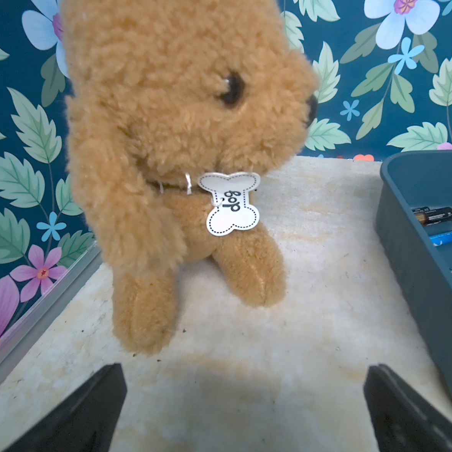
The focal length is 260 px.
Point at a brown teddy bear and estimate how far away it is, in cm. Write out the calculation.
Position in the image: (171, 120)
Edge pixels: (72, 178), (278, 168)
Size in the image = sqrt((278 - 72)**2 + (178 - 168)**2) = 206 px
Physical size ~ 10.4 cm
Depth = focal length * physical size / size in the image = 260 * 10.4 / 206 = 13.1 cm
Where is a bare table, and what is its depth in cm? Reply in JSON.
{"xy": [311, 258], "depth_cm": 25.9}
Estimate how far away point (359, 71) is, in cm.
36.7
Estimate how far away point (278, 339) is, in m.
0.199
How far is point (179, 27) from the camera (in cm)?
11.4
